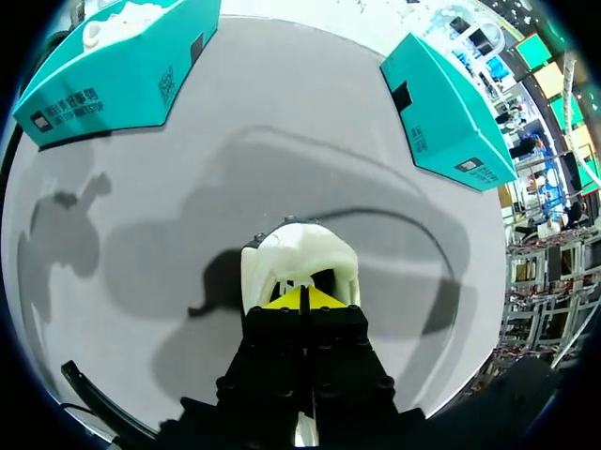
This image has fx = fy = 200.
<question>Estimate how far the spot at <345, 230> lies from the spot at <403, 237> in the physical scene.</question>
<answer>10.2 centimetres</answer>
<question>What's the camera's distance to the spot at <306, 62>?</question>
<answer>28.8 centimetres</answer>
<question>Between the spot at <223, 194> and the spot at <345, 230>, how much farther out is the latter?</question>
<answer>3.7 centimetres</answer>
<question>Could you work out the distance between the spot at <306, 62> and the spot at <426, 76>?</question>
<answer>22.7 centimetres</answer>
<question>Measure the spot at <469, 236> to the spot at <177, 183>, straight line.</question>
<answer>54.9 centimetres</answer>
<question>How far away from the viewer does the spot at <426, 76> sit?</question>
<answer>24.6 centimetres</answer>
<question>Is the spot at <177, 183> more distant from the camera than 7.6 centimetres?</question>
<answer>yes</answer>
